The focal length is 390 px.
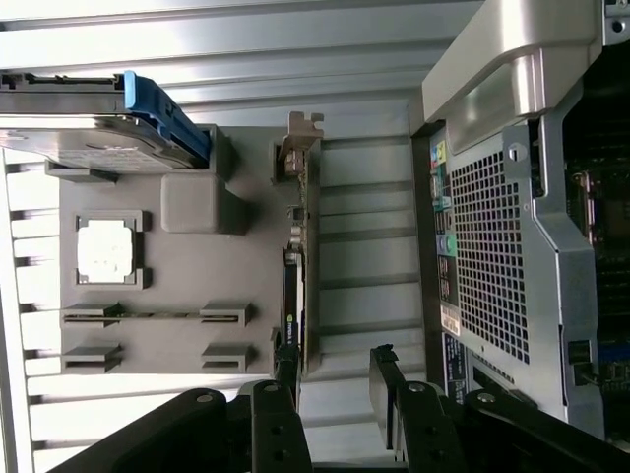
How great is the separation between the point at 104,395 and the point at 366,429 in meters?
0.231

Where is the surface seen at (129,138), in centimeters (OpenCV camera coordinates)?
(-9.5, -5.3, 19.8)

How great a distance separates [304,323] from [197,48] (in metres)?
0.251

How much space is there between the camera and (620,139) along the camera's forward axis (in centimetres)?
31.3

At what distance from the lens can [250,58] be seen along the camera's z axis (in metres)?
0.331

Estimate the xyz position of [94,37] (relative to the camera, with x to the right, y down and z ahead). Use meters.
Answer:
(-0.189, -0.176, 0.331)

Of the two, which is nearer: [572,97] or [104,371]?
[572,97]

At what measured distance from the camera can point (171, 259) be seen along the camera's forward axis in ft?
1.061

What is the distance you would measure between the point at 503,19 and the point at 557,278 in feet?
0.382

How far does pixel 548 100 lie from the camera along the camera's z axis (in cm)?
16.7

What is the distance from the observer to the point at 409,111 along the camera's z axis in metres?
0.314

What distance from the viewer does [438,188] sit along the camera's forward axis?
11.83 inches

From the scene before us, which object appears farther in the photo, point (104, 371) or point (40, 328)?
point (40, 328)

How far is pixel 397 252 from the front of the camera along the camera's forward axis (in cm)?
33.3

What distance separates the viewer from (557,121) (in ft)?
0.588

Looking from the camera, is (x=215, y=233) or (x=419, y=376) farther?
(x=419, y=376)

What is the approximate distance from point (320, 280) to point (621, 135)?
27.4 cm
